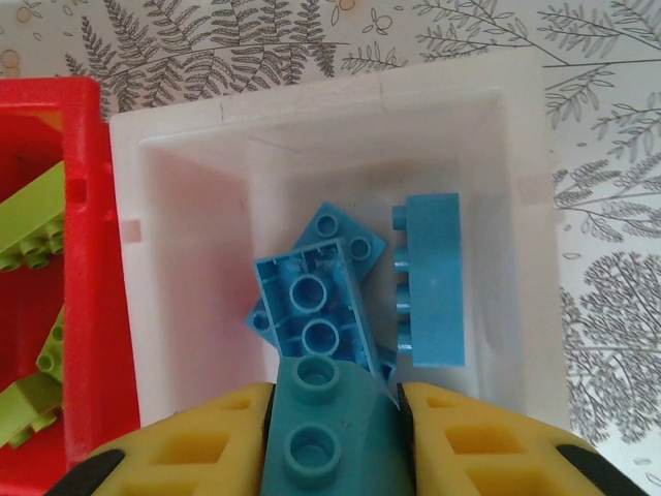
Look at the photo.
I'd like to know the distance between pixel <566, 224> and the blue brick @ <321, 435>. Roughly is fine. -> I'd say 0.15 metres.
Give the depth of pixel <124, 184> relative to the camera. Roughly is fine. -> Roughly 0.12 metres from the viewpoint.
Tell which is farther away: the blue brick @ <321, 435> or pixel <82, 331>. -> I think pixel <82, 331>.
